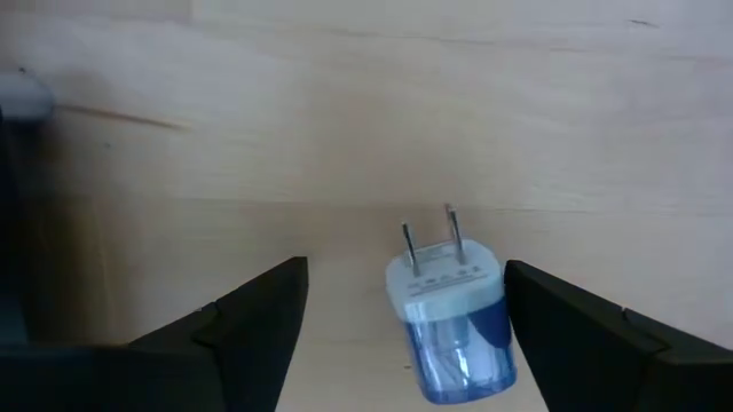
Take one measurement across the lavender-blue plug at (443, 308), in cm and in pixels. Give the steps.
True size ≈ 2.7 cm
Edge pixels: (403, 322), (504, 288)
Size in pixels = √((504 - 403)² + (322 - 288)²) = 107 px
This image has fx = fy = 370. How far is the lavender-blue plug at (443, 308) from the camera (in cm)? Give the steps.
Distance = focal length · true size / size in pixels = 370 · 2.7 / 107 = 9.3 cm
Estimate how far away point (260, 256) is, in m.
0.11
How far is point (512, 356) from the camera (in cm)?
9.9
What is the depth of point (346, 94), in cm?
10.3
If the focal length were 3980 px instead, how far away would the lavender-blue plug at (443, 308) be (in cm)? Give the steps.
Distance = focal length · true size / size in pixels = 3980 · 2.7 / 107 = 100.4 cm
